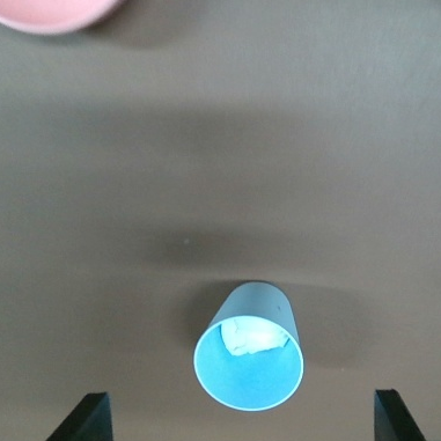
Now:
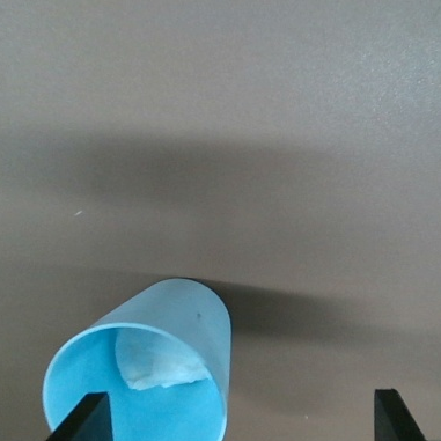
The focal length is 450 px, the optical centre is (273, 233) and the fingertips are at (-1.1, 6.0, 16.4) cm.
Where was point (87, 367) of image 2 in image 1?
[210, 347]
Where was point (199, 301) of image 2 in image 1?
[275, 298]
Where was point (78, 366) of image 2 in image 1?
[206, 347]
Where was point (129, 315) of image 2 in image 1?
[231, 312]
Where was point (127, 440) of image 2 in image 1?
[235, 384]
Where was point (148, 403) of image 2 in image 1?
[245, 363]
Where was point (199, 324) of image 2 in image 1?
[280, 313]
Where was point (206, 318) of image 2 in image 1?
[283, 309]
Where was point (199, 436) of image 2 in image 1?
[285, 381]
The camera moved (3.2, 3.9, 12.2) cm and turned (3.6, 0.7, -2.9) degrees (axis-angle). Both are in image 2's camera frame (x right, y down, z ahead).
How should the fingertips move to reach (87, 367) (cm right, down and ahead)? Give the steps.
Match in image 1: (210, 347)
Lens distortion: small
Without the rotation = (210, 347) rotated by (-3.6, -0.7, 2.9) degrees = (197, 374)
Parallax in x = 197 - 87 = 110 px
Pixels from centre = 197 - 273 = -76 px
Depth = (focal length * move right - pixels from centre * move ahead) / parallax = (450 * 3.2 - (-76) * 12.2) / 110 = (1440 - (-927.2)) / 110 = 2367.2 / 110 = 21.5 cm
Right of the camera = (x - centre x) * depth / focal length = (87 - 273) * 21.5 / 450 = -8.9 cm
Down from the camera = (y - centre y) * depth / focal length = (367 - 233) * 21.5 / 450 = 6.4 cm
Offset = (right, down, depth) - fingertips = (-8.9, 6.4, 21.5) - (-1.1, 6.0, 16.4) = (-7.8, 0.4, 5.1) cm
Would the fingertips close on that exact spot? no
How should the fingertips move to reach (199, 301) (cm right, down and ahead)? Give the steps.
Match in image 1: (275, 298)
Lens distortion: small
Without the rotation = (275, 298) rotated by (-3.6, -0.7, 2.9) degrees = (265, 327)
Parallax in x = 265 - 199 = 66 px
Pixels from centre = 265 - 273 = -8 px
Depth = (focal length * move right - pixels from centre * move ahead) / parallax = (450 * 3.2 - (-8) * 12.2) / 66 = (1440 - (-97.6)) / 66 = 1537.6 / 66 = 23.3 cm
Right of the camera = (x - centre x) * depth / focal length = (199 - 273) * 23.3 / 450 = -3.8 cm
Down from the camera = (y - centre y) * depth / focal length = (301 - 233) * 23.3 / 450 = 3.5 cm
Offset = (right, down, depth) - fingertips = (-3.8, 3.5, 23.3) - (-1.1, 6.0, 16.4) = (-2.7, -2.5, 6.9) cm
Would the fingertips close on that exact spot? no
